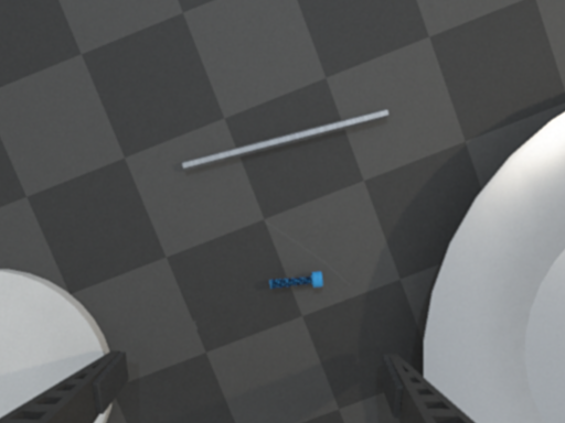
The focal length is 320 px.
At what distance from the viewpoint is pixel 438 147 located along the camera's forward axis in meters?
0.133

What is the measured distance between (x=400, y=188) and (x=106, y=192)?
0.121 m

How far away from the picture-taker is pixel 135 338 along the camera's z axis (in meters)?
0.137

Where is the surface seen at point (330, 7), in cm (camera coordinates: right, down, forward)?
(1.9, -8.1, 13.3)

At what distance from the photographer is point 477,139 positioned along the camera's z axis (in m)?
0.132

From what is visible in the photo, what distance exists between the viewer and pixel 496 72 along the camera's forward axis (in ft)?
0.431

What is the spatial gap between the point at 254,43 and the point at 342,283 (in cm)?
10.4

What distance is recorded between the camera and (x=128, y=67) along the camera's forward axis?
0.136 meters

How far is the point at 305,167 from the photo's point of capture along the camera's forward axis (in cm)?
13.4

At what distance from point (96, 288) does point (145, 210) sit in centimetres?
3.9

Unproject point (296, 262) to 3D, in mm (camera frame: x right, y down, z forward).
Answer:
(6, 22, 135)

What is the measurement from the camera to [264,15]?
0.134 meters

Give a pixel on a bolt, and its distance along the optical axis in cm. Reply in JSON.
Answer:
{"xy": [299, 281], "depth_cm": 13.1}

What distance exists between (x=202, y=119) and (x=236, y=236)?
0.050 metres

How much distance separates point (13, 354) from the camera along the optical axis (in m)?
0.135
